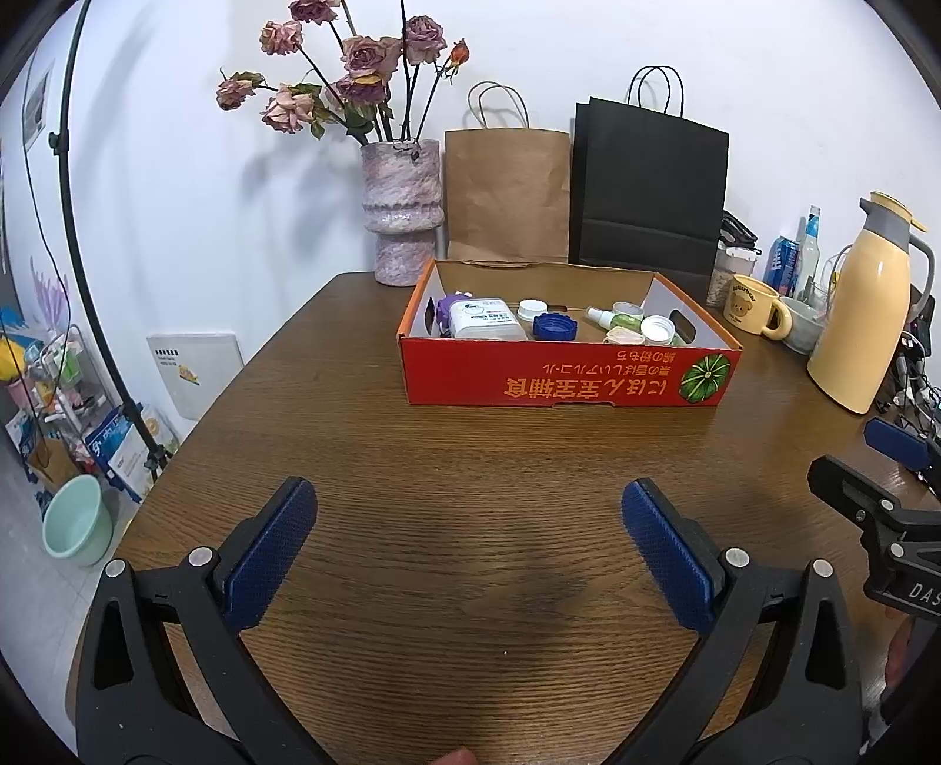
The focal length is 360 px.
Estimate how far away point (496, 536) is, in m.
0.212
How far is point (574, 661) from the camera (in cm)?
14.0
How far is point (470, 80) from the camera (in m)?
0.464
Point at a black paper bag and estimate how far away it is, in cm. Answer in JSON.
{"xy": [647, 188], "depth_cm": 45.1}
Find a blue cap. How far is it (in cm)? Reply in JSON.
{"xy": [554, 327], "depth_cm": 40.9}
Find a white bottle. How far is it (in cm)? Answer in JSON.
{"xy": [484, 318], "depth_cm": 33.3}
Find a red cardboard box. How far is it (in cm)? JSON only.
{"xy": [564, 379], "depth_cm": 29.9}
